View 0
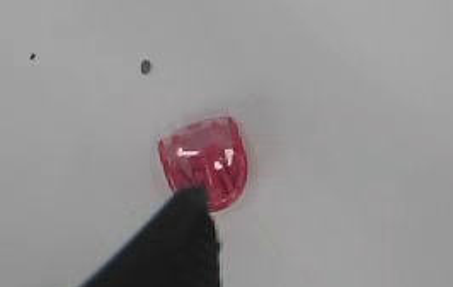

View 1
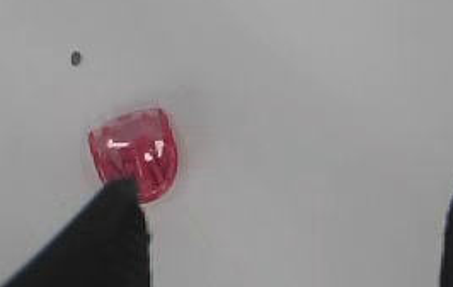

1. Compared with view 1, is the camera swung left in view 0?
yes
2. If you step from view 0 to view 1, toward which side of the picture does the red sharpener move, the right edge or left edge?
left edge
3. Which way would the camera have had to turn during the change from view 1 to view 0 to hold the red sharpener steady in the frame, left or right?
right
